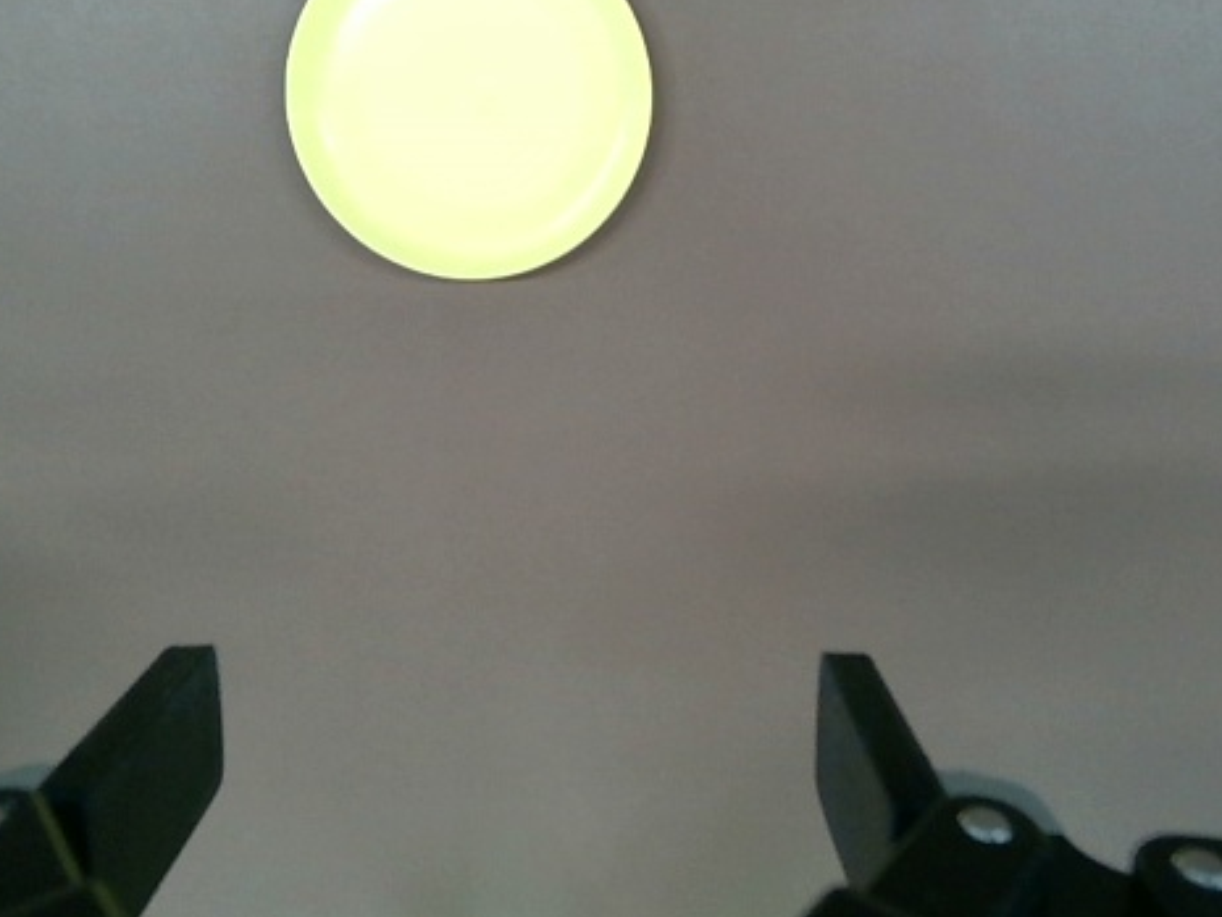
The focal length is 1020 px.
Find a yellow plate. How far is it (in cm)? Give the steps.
Location: (466, 56)
Edges: (287, 91), (650, 91)
Size in the image = 650 - 287 = 363 px
True size ≈ 18.3 cm
Depth = focal length · true size / size in the image = 1020 · 18.3 / 363 = 51.4 cm
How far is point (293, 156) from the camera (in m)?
0.535
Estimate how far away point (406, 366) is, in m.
0.553
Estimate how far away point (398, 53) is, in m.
0.516
